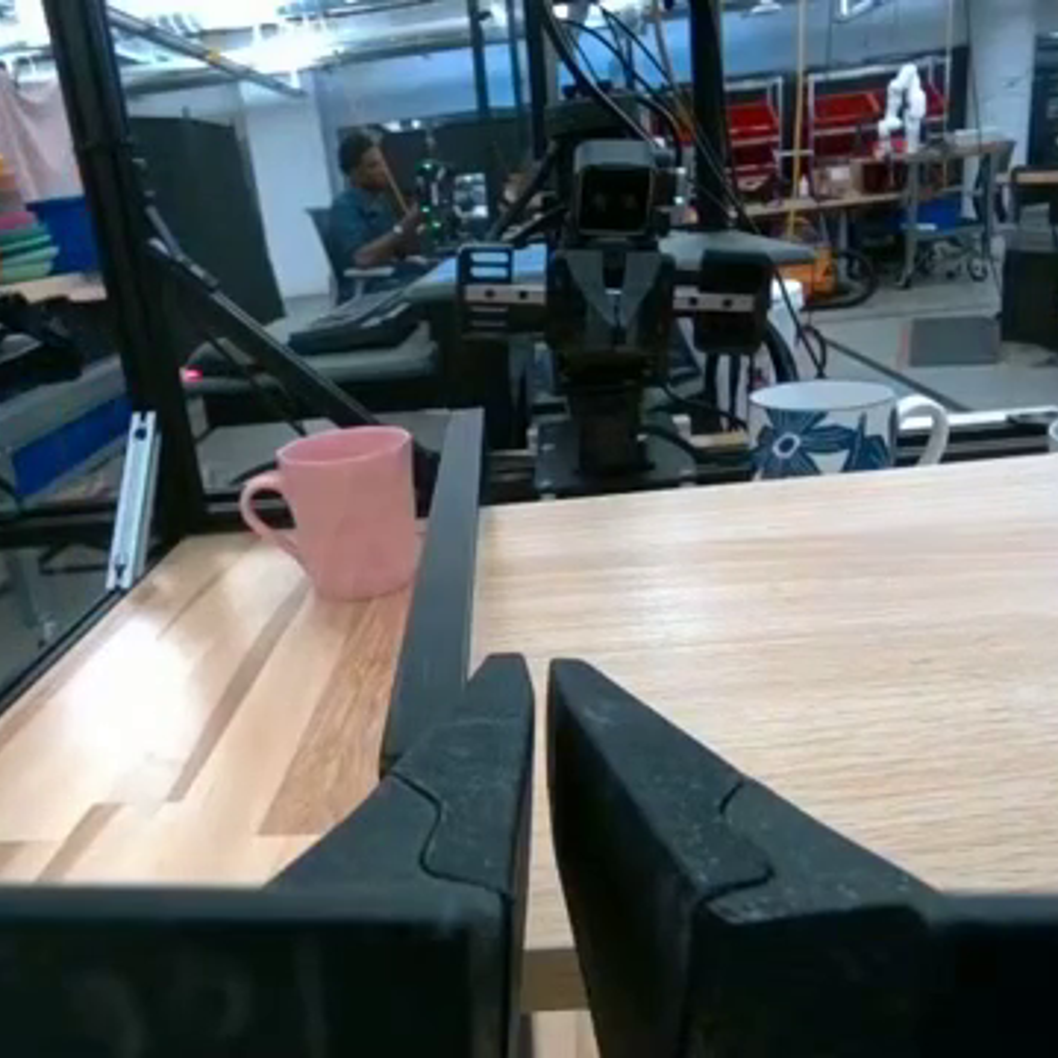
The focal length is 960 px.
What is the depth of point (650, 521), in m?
0.304
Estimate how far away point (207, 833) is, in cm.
43.9
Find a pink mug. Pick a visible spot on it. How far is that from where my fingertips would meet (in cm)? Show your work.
Where the fingertips would meet: pixel (548, 699), depth: about 10.9 cm
Pink mug: pixel (354, 509), depth: about 62.3 cm
Ahead = object depth - fingertip depth = 62.3 - 10.9 = 51.4 cm
Right of the fingertips: about -7.6 cm
Down from the fingertips: about -3.6 cm
Total distance = sqrt(ahead^2 + right^2 + down^2) = sqrt(51.4^2 + (-7.6)^2 + (-3.6)^2) = 52.1 cm
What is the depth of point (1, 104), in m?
3.175
